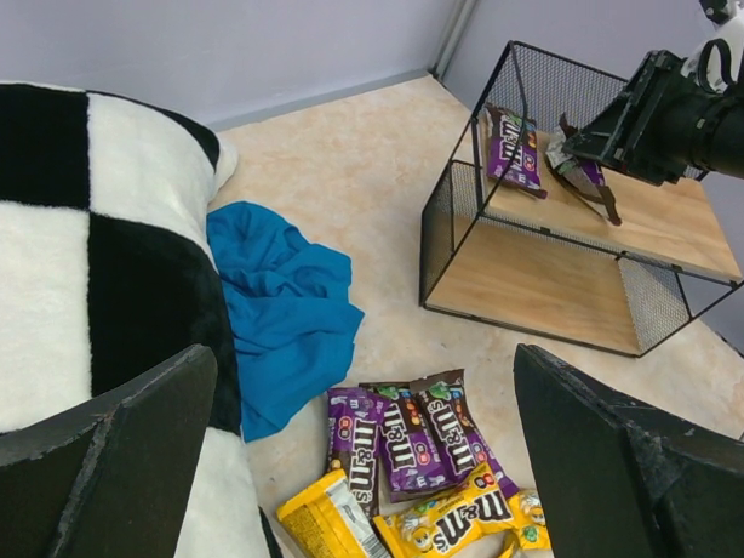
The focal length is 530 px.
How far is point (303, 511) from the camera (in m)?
0.43
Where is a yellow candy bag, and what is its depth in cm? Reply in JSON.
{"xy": [467, 512], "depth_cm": 45.9}
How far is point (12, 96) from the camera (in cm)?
38.9
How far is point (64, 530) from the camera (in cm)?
7.3
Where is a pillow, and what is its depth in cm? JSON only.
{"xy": [32, 282], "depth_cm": 30.0}
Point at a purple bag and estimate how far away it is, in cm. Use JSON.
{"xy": [417, 476], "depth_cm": 47.8}
